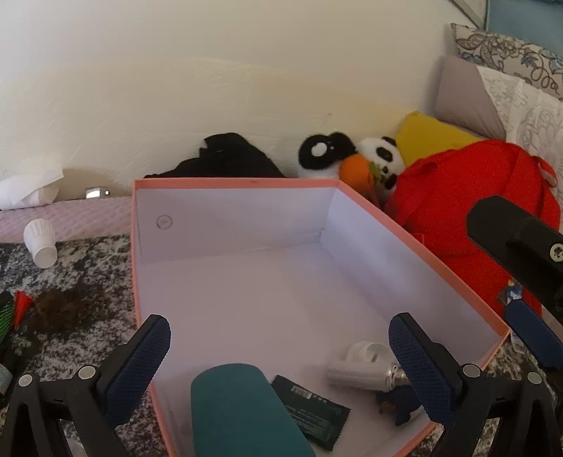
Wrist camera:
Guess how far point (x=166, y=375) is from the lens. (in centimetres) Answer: Point (x=166, y=375) is at a depth of 20 cm.
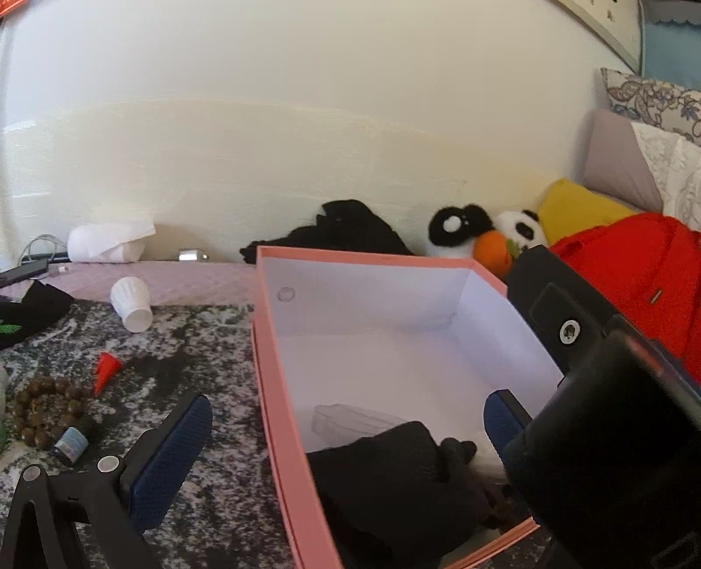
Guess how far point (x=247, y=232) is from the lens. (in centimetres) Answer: Point (x=247, y=232) is at a depth of 62 cm.
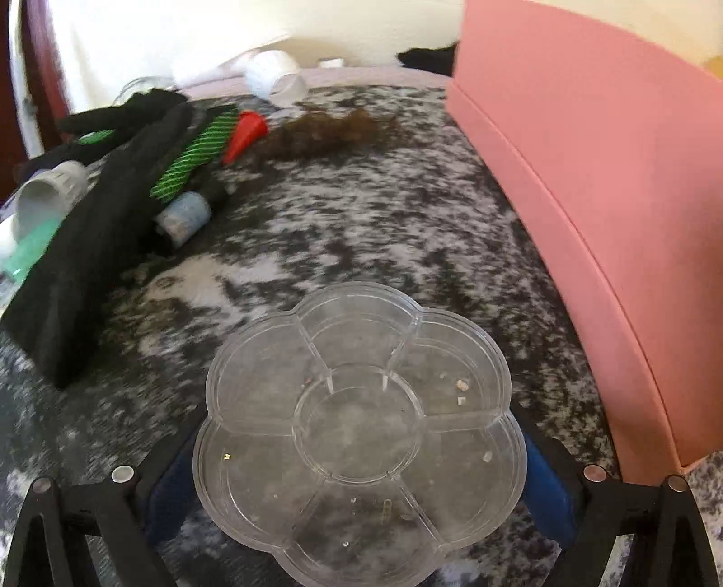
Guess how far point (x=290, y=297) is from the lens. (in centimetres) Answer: Point (x=290, y=297) is at a depth of 12 cm.
